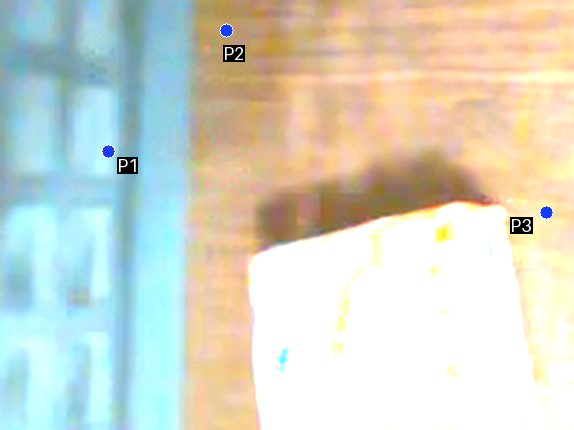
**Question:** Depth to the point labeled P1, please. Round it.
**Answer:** 30 centimetres

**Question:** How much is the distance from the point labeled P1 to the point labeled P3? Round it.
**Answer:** 13 centimetres

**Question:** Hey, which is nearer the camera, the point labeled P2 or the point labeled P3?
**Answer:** The point labeled P3

